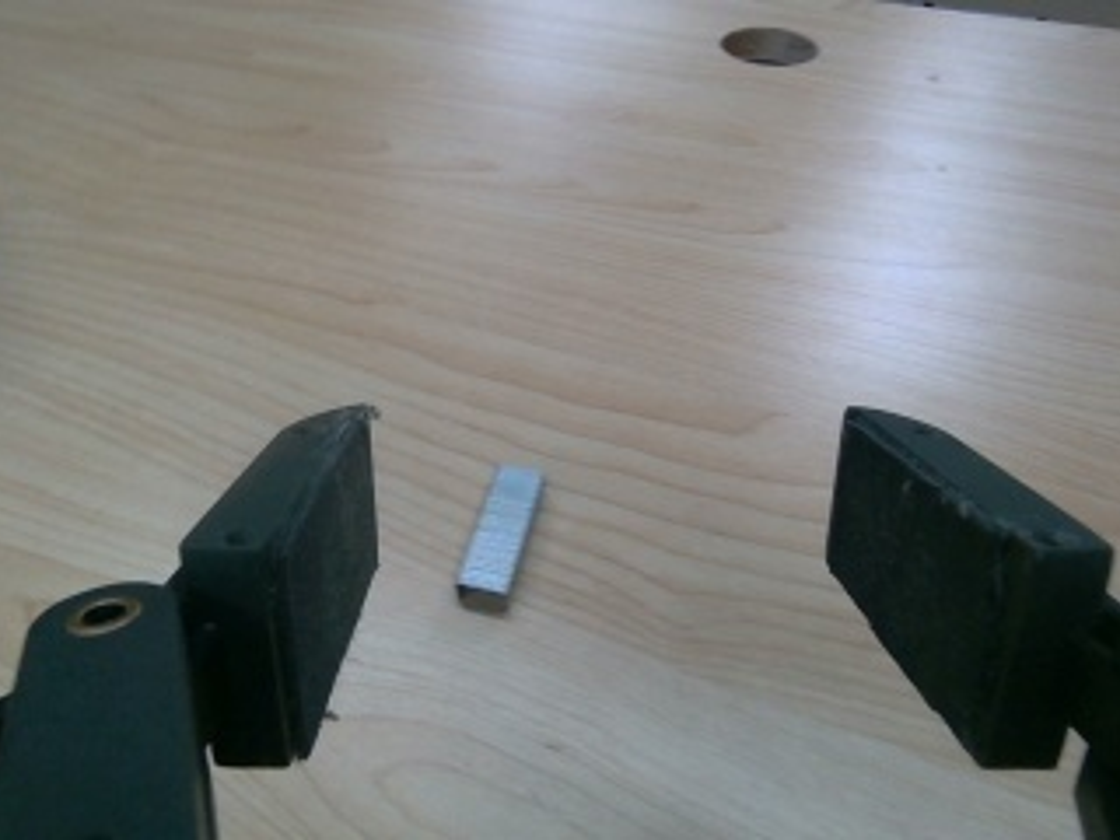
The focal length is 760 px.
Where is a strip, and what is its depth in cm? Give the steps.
Position in the image: (498, 533)
Endpoints: (476, 610), (522, 467)
Size in pixels = √((522 − 476)² + (610 − 467)²) = 150 px
True size ≈ 3.8 cm
Depth = focal length × true size ÷ size in pixels = 760 × 3.8 ÷ 150 = 19.3 cm
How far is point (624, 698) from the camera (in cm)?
16.3
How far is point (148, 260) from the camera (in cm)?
27.3
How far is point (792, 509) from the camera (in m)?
0.196
